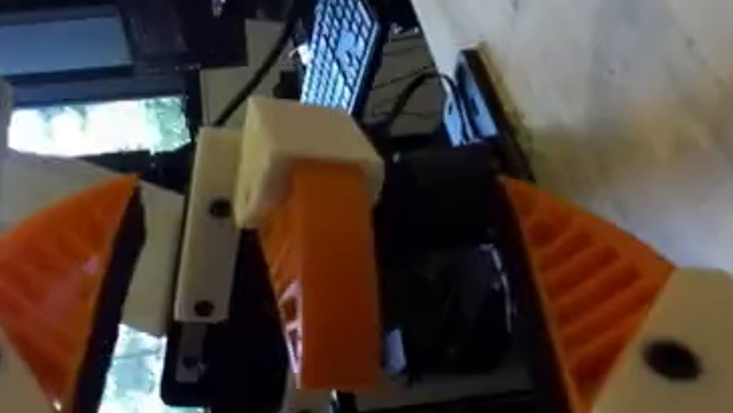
Distance from the surface at (309, 9) to the surface at (43, 113)? In feet, please. Number only.
=> 7.4
Using depth, how far is the surface at (683, 289) from the surface at (580, 43)? In feet, please. Number only.
=> 0.9
The surface at (43, 9) and the surface at (200, 37): distance? In feet, please. Number only.
=> 4.3
Distance to the surface at (200, 37) exceeds distance to the surface at (683, 289) by how much? In feet, please. Number only.
=> 6.6
Find the distance between the surface at (580, 43) and the camera. In feet, please. Number only.
=> 1.2
Depth estimate for the surface at (43, 113), please. In feet, please. Number only.
=> 9.7
From this vantage point, how far off is the surface at (309, 9)? In feet, please. Number only.
=> 3.5
Need depth of the surface at (43, 9) from the camera. In feet, please. Number only.
=> 9.9
